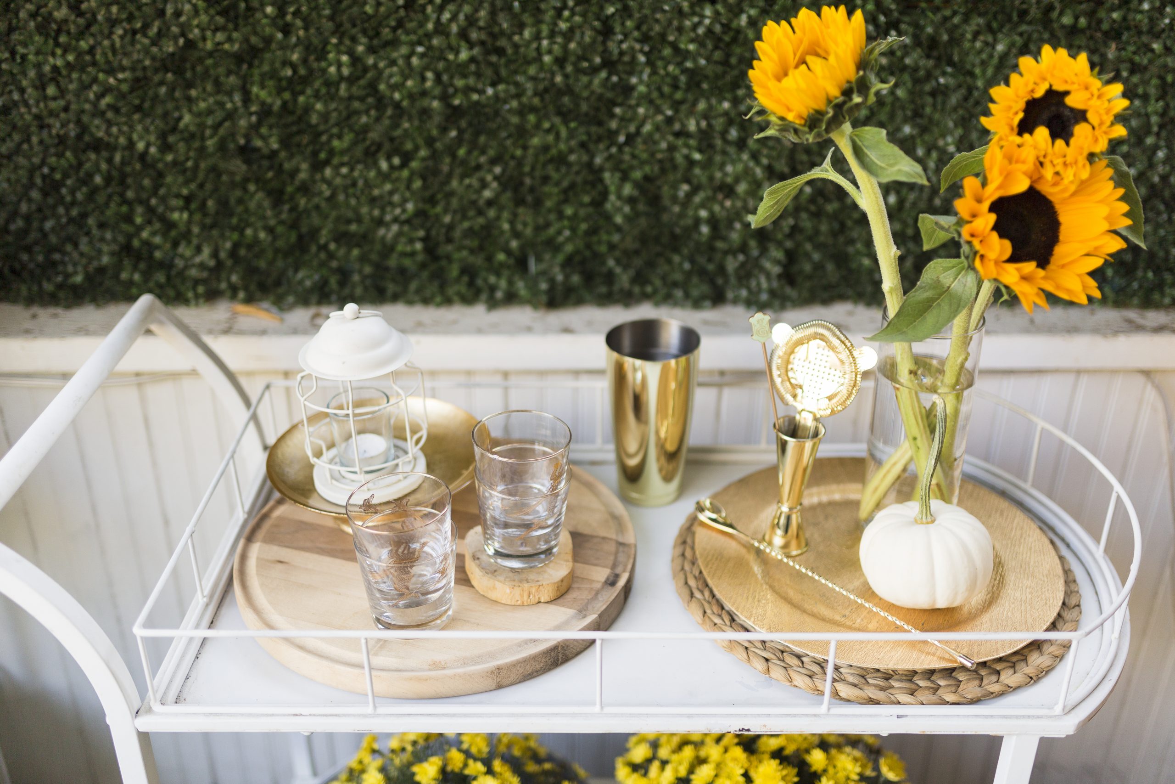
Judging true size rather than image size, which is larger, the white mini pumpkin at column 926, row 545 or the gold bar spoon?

gold bar spoon

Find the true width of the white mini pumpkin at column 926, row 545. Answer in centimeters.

10.6

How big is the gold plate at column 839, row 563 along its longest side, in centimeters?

32.3

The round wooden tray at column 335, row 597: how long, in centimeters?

32.7

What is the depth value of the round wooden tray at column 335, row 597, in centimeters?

114.6

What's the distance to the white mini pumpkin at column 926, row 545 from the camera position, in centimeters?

108.9

